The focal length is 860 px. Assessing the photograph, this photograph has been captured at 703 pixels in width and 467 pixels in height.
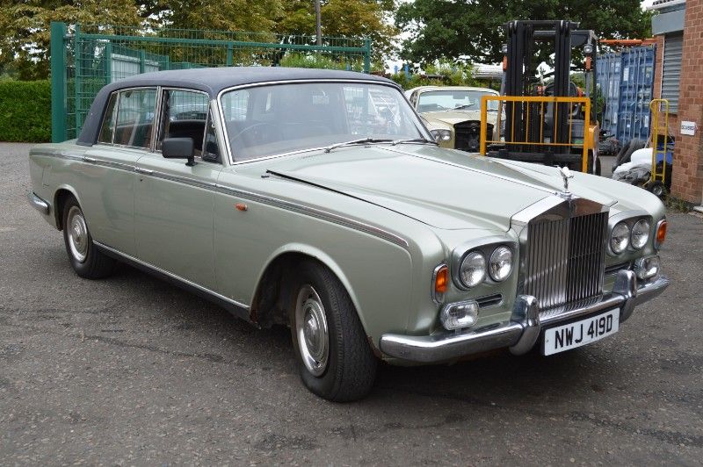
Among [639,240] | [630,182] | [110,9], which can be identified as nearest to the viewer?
[639,240]

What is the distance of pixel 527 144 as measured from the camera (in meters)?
12.1

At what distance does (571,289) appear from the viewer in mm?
4141

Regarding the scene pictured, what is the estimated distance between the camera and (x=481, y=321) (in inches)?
147

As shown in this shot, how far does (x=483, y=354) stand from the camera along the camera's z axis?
3.88 m

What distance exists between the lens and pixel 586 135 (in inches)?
454

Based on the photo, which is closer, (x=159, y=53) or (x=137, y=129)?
(x=137, y=129)

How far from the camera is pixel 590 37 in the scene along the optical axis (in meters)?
13.2

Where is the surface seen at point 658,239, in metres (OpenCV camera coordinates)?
(1.64, 0.03, 4.58)

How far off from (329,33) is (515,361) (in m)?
42.0

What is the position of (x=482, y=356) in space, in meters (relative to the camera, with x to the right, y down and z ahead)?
(0.60, 0.57, 3.94)

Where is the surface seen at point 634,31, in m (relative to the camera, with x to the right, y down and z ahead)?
(14.52, -10.41, 44.16)

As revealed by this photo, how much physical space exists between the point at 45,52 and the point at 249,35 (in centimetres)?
1785

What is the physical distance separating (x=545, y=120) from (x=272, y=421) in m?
9.29

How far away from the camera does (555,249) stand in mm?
4023

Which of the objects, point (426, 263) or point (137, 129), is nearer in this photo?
point (426, 263)

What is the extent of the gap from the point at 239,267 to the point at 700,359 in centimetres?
267

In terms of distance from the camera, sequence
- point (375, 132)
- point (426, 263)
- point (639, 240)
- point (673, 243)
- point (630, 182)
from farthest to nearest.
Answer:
point (630, 182), point (673, 243), point (375, 132), point (639, 240), point (426, 263)

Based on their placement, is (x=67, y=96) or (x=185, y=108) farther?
(x=67, y=96)

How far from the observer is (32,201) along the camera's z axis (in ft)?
24.4

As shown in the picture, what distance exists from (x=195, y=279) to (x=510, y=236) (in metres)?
2.11

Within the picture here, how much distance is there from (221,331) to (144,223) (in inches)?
34.2

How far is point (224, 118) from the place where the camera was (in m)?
5.01
